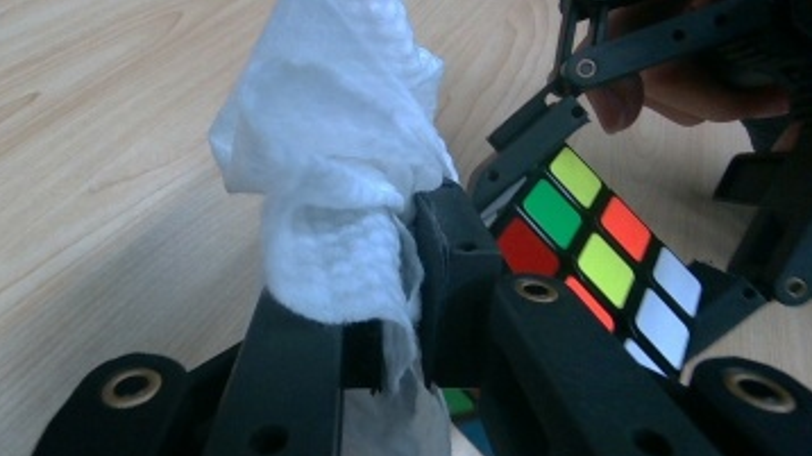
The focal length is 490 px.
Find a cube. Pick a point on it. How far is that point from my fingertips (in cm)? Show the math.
Where the fingertips would meet: pixel (386, 230), depth ~ 11.4 cm
Cube: pixel (599, 255), depth ~ 11.8 cm
Forward = object depth - fingertip depth = 11.8 - 11.4 = 0.4 cm
Right of the fingertips ~ 5.2 cm
Down from the fingertips ~ 0.6 cm
Total distance = sqrt(forward**2 + right**2 + down**2) = sqrt(0.4**2 + 5.2**2 + 0.6**2) = 5.2 cm
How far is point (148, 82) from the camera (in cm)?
24.8
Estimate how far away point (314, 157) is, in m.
0.080
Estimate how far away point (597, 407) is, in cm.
4.9
